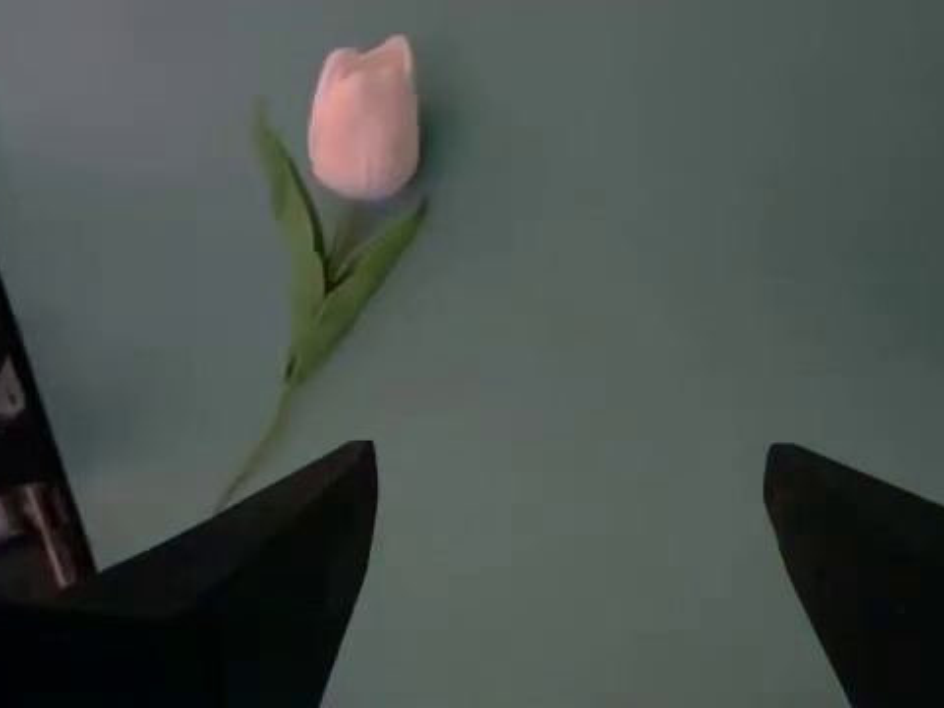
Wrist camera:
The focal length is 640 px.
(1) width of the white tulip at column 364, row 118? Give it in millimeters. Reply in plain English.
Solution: From the image, the width of the white tulip at column 364, row 118 is estimated at 32 mm.
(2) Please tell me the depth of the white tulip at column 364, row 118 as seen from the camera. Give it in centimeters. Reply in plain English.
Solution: Looking through the camera, the white tulip at column 364, row 118 is about 18.0 cm away.
